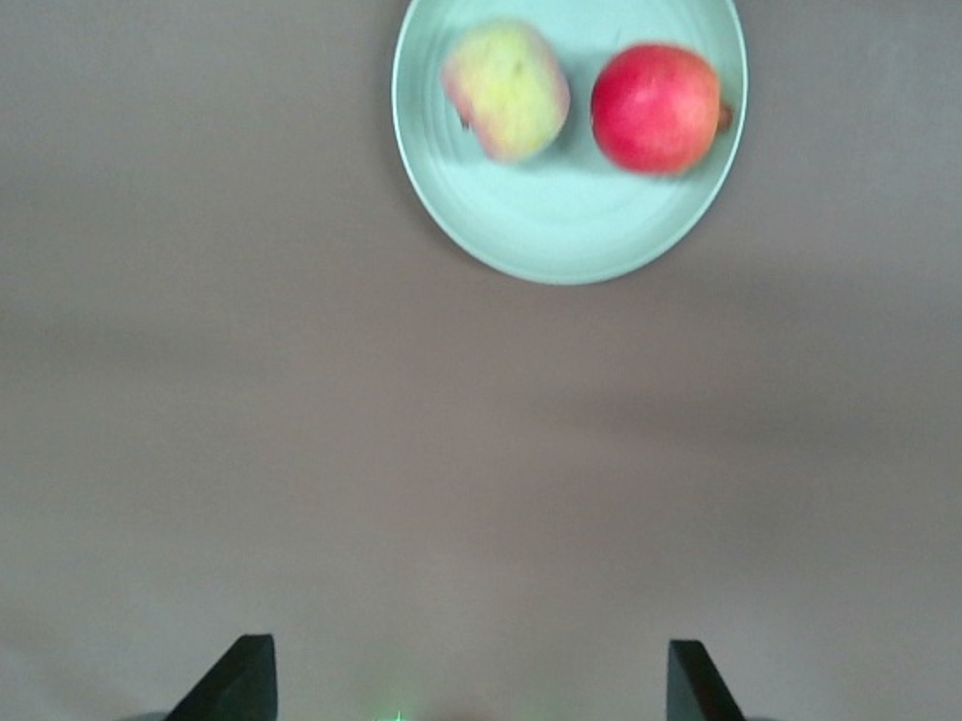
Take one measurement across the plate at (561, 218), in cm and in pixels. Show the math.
Actual size ~ 22.2 cm
Opposite edges: (397, 139), (738, 139)
Size in the image = 738 - 397 = 341 px
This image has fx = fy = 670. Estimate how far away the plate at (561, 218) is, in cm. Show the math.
Distance from the camera = focal length * actual size / size in the image = 670 * 22.2 / 341 = 43.6 cm
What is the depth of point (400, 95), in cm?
41.8
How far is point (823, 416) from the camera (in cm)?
54.5
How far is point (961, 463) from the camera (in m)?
0.57
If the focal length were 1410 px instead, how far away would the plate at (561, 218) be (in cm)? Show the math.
Distance from the camera = focal length * actual size / size in the image = 1410 * 22.2 / 341 = 91.8 cm
